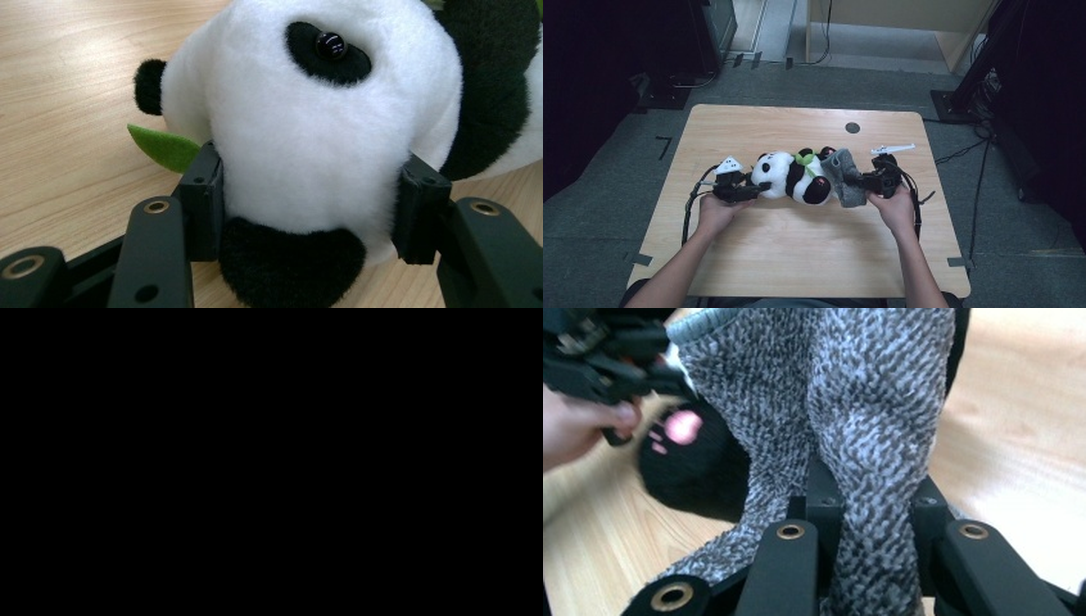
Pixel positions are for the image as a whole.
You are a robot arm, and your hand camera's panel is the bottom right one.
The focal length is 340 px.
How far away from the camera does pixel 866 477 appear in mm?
77

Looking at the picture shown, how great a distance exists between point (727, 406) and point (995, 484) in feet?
0.542

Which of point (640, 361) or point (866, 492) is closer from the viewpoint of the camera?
point (866, 492)

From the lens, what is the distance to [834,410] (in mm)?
85

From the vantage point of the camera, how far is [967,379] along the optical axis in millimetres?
232

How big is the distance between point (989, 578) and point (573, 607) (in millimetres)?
383

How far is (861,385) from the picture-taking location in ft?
0.259

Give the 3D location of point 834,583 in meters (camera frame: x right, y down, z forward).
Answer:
(0.005, 0.029, 0.078)

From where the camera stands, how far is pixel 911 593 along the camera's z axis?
0.242 ft

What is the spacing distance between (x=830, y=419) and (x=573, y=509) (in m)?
0.426

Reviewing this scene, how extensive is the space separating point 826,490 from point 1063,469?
0.549 feet

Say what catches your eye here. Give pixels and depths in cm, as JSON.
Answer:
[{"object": "grey knitted sock", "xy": [856, 390], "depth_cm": 8.0}]

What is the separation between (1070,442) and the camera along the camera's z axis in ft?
0.601

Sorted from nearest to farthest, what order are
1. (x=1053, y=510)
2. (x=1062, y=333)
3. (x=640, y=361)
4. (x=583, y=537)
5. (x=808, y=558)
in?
(x=808, y=558) < (x=1053, y=510) < (x=1062, y=333) < (x=640, y=361) < (x=583, y=537)

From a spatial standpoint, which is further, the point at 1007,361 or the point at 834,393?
the point at 1007,361

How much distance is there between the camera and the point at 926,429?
0.263 ft

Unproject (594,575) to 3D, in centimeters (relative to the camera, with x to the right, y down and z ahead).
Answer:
(-20.7, 10.7, 32.7)

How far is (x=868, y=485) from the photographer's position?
3.01 inches
